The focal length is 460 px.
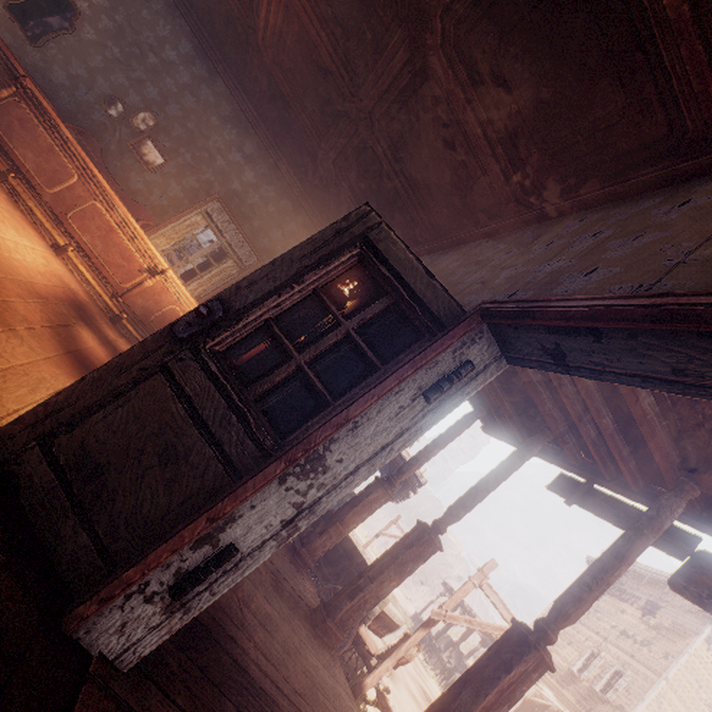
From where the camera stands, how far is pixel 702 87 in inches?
93.1

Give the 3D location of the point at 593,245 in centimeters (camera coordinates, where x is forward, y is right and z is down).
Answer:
(250, 135, -62)

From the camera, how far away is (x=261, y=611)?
3.93m

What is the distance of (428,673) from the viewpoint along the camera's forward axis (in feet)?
74.3

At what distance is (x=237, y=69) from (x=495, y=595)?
10192mm

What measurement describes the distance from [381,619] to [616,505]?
5.29m

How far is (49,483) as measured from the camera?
218 cm

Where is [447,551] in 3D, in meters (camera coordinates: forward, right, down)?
(63.61, 12.99, 27.31)

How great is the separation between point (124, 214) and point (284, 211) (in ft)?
12.5

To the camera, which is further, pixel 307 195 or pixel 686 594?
pixel 307 195

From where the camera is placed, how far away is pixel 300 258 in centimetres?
253

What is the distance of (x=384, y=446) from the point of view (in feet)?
7.21

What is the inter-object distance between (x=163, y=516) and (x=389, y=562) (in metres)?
3.85

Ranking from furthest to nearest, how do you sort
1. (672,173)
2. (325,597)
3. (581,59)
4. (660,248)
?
(325,597) → (581,59) → (672,173) → (660,248)

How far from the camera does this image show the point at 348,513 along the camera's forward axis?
6875 millimetres

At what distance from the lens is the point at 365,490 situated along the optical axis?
711 cm

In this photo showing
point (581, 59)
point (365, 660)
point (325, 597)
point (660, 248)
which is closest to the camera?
point (660, 248)

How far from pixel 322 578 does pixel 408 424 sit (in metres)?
8.33

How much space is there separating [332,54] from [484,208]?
2698 mm

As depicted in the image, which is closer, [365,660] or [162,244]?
[365,660]

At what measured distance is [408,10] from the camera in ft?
13.0

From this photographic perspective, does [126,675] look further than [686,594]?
No

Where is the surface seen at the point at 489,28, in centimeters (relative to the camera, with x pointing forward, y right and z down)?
(335, 100, -243)
